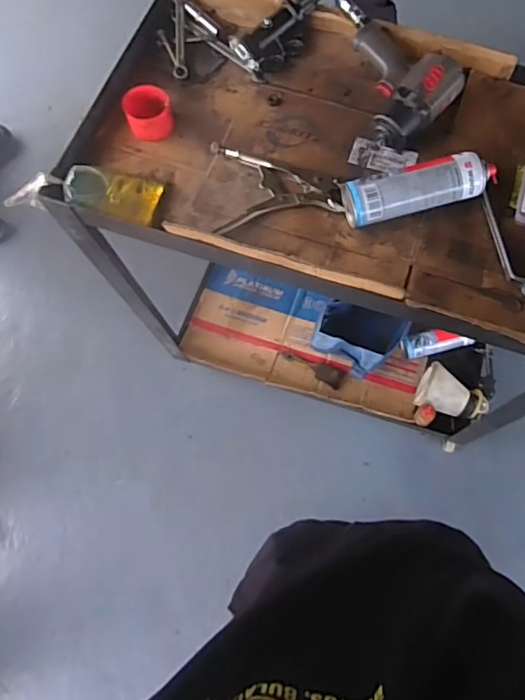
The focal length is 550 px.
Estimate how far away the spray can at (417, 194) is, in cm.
78.6
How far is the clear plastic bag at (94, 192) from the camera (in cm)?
77.8
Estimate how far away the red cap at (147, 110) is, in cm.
83.0
